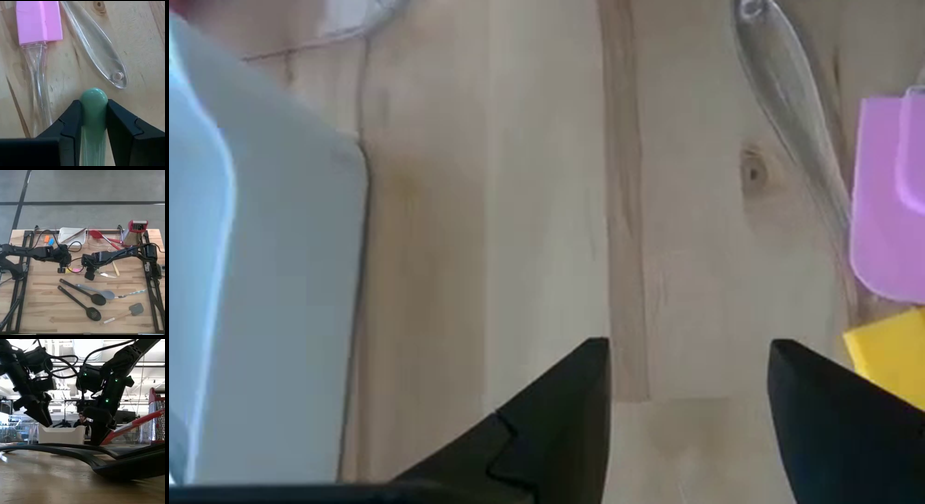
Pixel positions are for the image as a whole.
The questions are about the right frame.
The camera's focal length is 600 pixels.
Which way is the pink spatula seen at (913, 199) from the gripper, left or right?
Right, that's it.

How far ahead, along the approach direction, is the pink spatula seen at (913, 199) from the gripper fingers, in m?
About 0.062 meters, forward only.

